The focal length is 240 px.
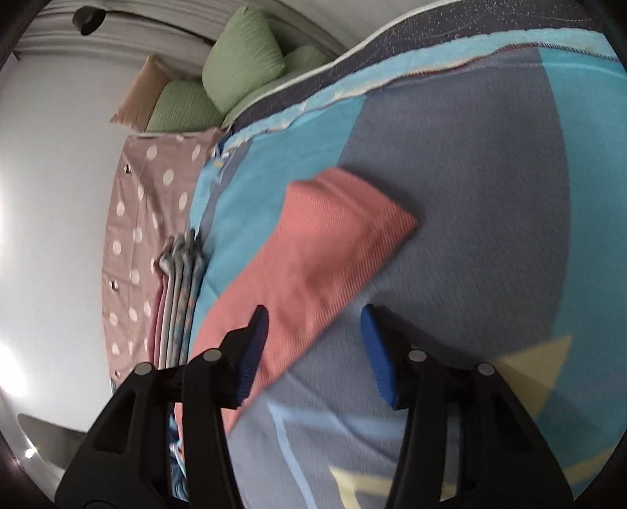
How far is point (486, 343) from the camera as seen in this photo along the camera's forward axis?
0.219 feet

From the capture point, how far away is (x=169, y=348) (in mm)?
286

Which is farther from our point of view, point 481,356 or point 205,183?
point 205,183

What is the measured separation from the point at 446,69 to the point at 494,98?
0.055 m

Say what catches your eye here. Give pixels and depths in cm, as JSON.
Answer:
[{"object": "bare bedspread", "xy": [490, 196], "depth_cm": 8.1}]

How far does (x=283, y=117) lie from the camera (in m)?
0.317

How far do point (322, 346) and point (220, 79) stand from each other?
39.74 inches

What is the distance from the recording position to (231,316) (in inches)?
7.52

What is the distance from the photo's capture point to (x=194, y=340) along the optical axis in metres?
0.262

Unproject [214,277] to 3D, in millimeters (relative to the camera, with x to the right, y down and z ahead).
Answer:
(-115, 33, 261)

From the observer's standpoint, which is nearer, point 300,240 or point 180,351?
point 300,240

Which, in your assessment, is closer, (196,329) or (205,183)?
(196,329)

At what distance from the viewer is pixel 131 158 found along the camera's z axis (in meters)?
0.886

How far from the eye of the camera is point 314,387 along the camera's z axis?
0.106 meters

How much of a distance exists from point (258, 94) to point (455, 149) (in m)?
0.756

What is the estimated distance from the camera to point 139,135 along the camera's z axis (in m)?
0.888

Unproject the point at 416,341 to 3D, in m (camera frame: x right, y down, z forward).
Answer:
(0.042, 0.038, 0.089)

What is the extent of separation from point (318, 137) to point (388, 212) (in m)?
0.133
